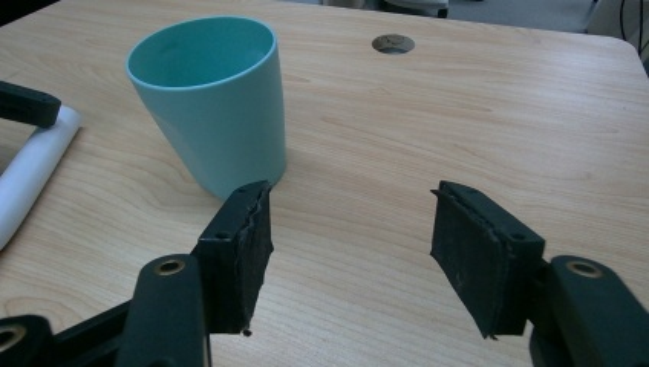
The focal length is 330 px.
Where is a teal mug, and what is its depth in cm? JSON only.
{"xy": [204, 72], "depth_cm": 23.5}
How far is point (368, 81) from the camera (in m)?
0.337
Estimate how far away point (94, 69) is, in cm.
38.4
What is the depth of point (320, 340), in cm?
17.7
